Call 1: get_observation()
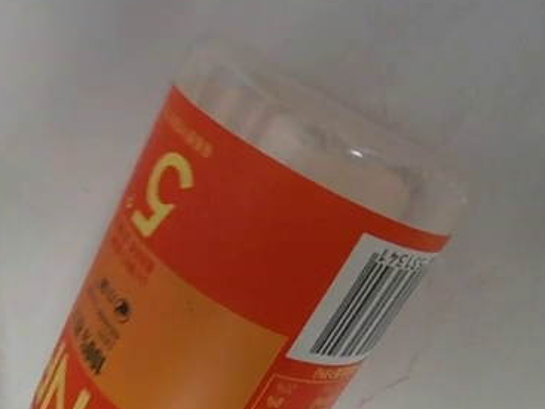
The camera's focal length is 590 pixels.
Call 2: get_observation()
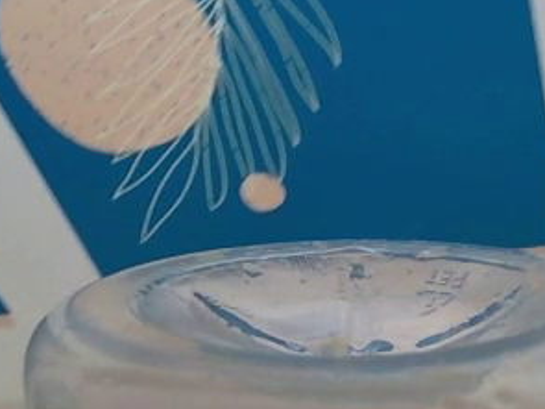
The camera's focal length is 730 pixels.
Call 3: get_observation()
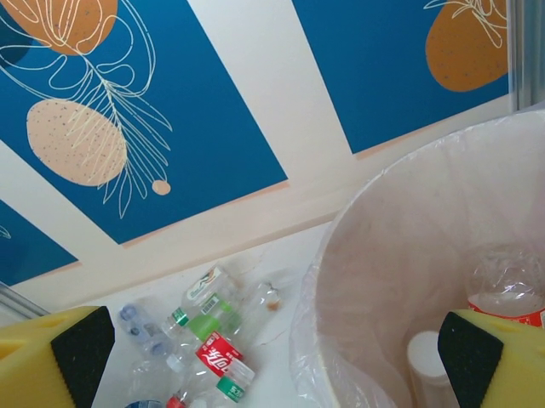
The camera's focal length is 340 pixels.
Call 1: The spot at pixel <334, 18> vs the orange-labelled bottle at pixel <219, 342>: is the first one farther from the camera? yes
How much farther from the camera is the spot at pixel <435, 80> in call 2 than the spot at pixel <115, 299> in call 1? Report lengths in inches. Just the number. 15.7
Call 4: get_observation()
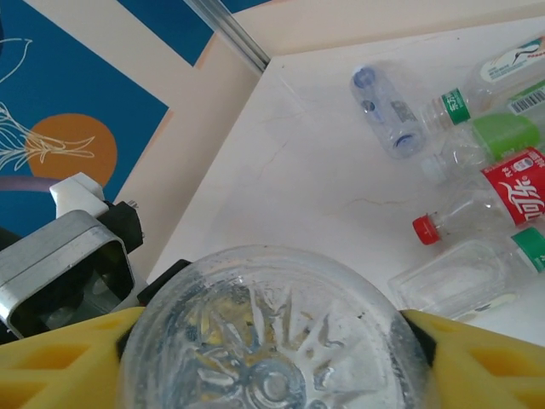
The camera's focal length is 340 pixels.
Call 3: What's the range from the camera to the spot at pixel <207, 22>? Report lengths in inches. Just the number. 17.9
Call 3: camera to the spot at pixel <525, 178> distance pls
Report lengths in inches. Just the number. 10.4
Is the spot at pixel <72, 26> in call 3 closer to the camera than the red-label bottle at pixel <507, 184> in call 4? no
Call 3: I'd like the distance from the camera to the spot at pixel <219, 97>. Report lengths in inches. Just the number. 20.6
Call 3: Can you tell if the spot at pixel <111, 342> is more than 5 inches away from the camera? no
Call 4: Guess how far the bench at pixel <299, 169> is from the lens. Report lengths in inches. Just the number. 22.5
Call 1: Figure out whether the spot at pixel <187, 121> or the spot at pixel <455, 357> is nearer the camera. spot at pixel <187, 121>
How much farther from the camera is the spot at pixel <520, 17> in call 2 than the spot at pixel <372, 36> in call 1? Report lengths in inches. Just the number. 12.4
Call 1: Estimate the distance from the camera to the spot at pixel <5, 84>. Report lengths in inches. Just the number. 7.0
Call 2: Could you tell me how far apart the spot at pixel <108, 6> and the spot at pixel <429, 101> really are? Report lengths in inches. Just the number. 9.3
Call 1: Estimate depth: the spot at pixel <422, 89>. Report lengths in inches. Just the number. 5.5
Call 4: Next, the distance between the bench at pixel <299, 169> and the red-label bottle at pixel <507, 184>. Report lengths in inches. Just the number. 12.7
